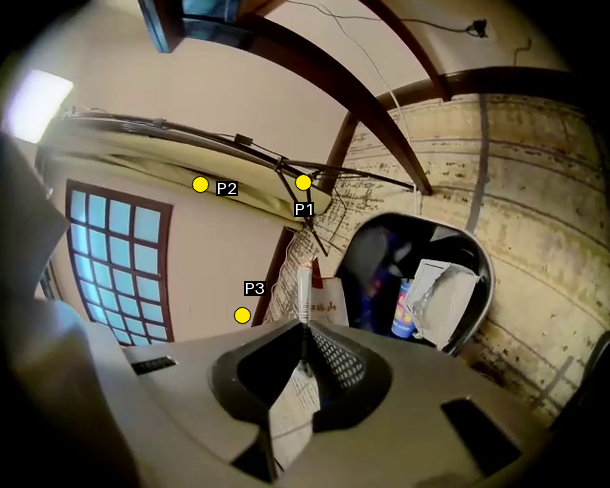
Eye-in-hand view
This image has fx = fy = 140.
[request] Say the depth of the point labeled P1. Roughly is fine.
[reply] 714 millimeters.
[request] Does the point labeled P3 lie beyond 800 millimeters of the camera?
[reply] Yes.
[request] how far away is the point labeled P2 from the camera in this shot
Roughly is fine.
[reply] 649 millimeters.
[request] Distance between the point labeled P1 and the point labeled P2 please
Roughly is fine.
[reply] 568 millimeters.
